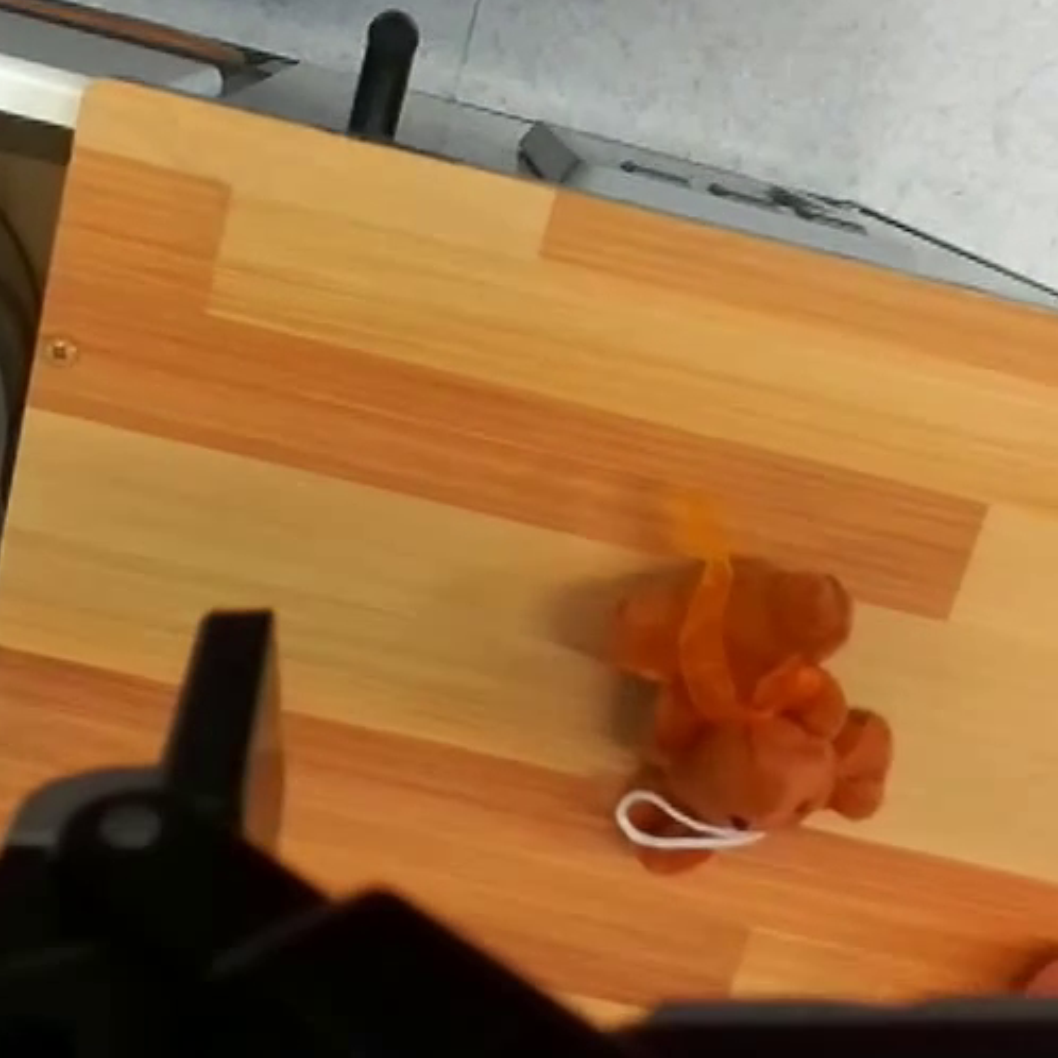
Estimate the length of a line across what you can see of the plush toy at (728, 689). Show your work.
Actual span ~ 5.9 cm
Edge pixels: (695, 573), (770, 832)
Apparent span = sqrt((770 - 695)**2 + (832 - 573)**2) = 270 px
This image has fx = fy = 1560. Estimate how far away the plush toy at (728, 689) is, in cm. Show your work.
Distance from the camera = focal length * actual span / apparent span = 1560 * 5.9 / 270 = 34.1 cm
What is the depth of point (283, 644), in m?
0.38
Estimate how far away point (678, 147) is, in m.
0.88
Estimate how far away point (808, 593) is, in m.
0.34
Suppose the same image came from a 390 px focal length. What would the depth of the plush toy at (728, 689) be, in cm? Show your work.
Distance from the camera = focal length * actual span / apparent span = 390 * 5.9 / 270 = 8.5 cm
